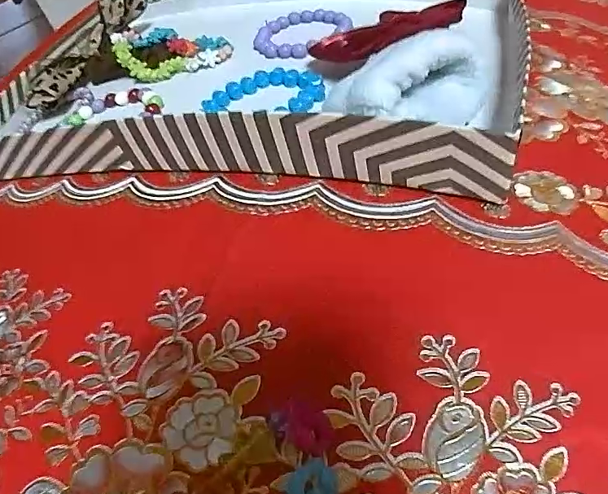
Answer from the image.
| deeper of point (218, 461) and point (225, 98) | point (225, 98) |
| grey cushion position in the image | No grey cushion in view. |
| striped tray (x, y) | (251, 143) |
